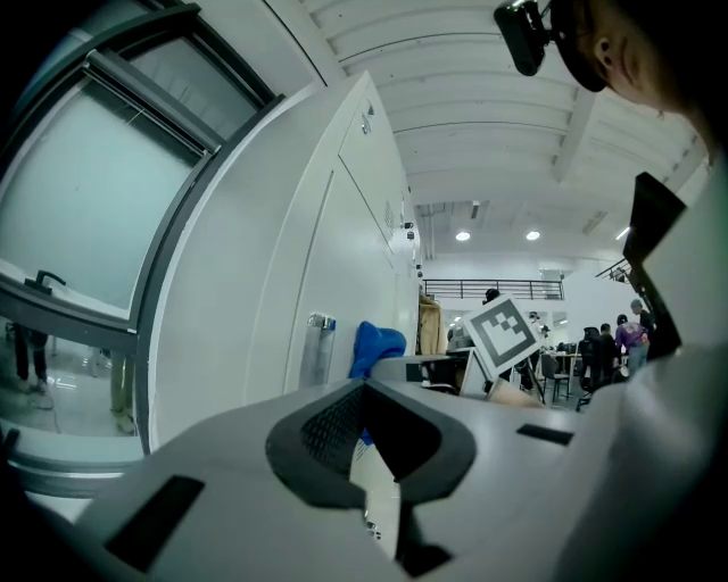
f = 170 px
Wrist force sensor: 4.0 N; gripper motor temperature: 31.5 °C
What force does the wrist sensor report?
4.0 N
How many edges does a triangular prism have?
A triangular prism has nine edges.
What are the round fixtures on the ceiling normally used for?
Lighting the room
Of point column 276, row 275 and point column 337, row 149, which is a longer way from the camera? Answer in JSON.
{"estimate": "point column 337, row 149"}
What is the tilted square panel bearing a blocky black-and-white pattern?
It is a fiducial marker, which a camera can detect and track.
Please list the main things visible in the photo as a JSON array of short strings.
["window", "white cabinet", "blue item", "black-and-white square marker", "people", "chairs", "ceiling lights", "railing", "gripper jaws"]
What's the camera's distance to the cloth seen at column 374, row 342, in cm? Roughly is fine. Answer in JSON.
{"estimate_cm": 20}
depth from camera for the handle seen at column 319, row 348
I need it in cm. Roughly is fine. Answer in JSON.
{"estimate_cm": 15}
